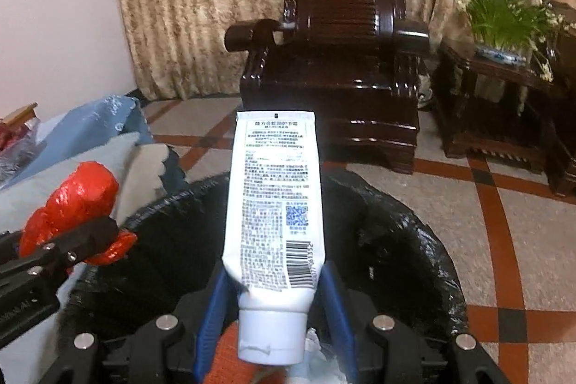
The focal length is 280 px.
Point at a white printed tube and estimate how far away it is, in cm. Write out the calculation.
Location: (273, 249)
Endpoints: (225, 238), (323, 238)
Apparent size = 323 - 225 = 98 px
Physical size ≈ 4.4 cm
Distance = focal length * physical size / apparent size = 280 * 4.4 / 98 = 12.6 cm
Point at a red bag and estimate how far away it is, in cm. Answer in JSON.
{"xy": [86, 197], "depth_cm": 12.8}
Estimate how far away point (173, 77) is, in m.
2.120
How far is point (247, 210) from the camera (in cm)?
13.2
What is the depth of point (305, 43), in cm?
140.5
